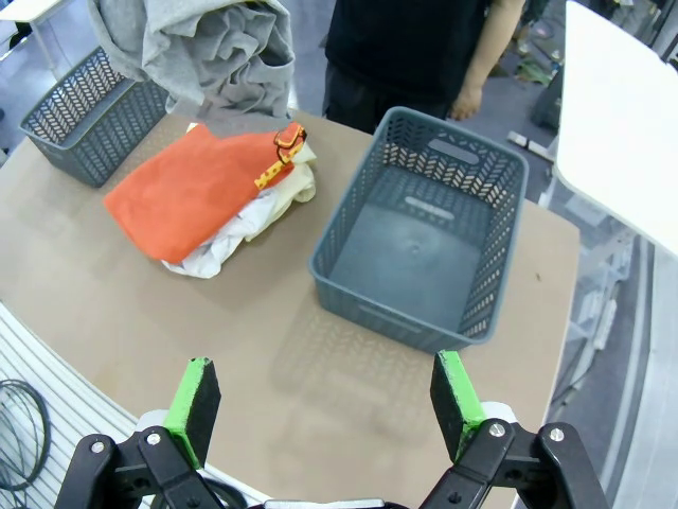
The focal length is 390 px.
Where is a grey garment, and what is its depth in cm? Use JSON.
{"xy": [219, 55], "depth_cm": 27.2}
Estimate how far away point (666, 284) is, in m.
1.407
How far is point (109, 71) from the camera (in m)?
0.685
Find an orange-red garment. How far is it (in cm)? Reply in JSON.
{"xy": [189, 190], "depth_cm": 49.2}
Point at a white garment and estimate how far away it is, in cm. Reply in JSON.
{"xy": [203, 262], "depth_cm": 52.8}
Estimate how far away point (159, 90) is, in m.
0.632
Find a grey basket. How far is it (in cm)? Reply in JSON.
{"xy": [410, 260], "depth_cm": 56.8}
